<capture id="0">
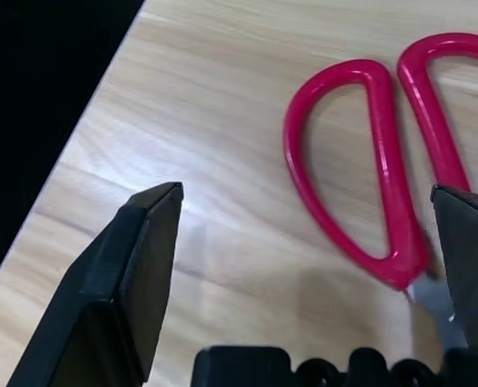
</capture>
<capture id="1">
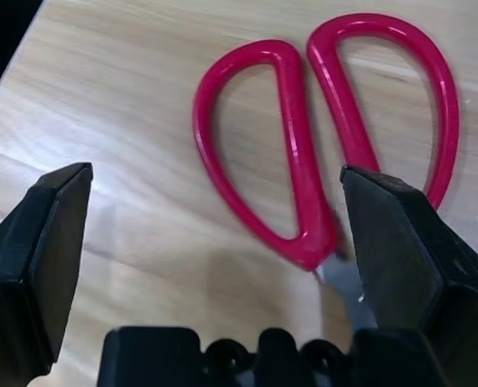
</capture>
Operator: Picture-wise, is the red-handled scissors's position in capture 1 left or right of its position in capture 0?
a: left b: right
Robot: a
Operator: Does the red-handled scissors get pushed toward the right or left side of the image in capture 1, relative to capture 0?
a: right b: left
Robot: b
